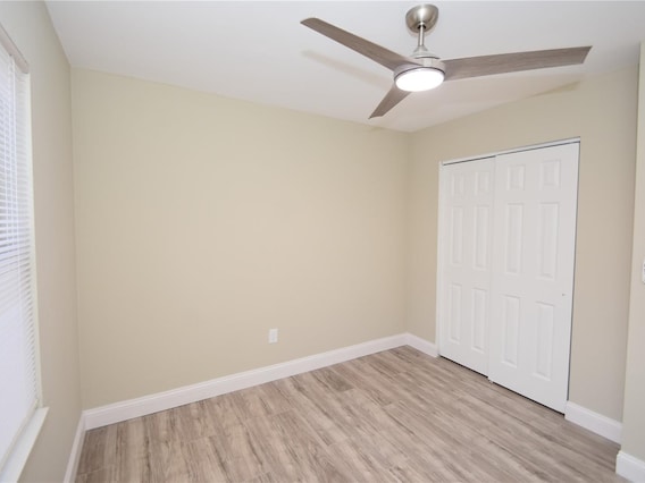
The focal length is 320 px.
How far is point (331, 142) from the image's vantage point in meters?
3.31

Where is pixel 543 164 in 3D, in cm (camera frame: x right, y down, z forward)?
(180, -62, 260)

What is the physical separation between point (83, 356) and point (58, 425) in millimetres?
776

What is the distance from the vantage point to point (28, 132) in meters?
1.32

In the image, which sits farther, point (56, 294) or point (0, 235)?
point (56, 294)

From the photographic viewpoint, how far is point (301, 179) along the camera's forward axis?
3.14 metres

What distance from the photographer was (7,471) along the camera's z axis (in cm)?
102

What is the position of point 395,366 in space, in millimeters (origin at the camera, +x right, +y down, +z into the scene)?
(763, 1306, 3340)

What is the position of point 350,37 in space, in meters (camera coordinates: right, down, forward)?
(0.11, -0.79, 1.24)

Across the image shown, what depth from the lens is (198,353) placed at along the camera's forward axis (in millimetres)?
2699

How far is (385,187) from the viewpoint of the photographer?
3.71 meters

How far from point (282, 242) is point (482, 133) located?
2.15m

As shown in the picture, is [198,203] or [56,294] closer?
[56,294]

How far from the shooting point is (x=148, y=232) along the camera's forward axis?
247cm

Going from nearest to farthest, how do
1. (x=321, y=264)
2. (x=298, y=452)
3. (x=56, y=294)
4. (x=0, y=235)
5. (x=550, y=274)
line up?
(x=0, y=235)
(x=56, y=294)
(x=298, y=452)
(x=550, y=274)
(x=321, y=264)

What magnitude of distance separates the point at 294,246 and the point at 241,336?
0.95 metres

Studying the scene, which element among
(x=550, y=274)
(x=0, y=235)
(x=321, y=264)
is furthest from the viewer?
(x=321, y=264)

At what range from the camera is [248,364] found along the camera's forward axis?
2943mm

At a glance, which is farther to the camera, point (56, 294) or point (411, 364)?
point (411, 364)

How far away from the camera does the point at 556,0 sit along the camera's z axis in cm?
149

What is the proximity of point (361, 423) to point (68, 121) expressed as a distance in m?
2.91

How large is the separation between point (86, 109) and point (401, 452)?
3158 mm

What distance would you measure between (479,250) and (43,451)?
3351 millimetres
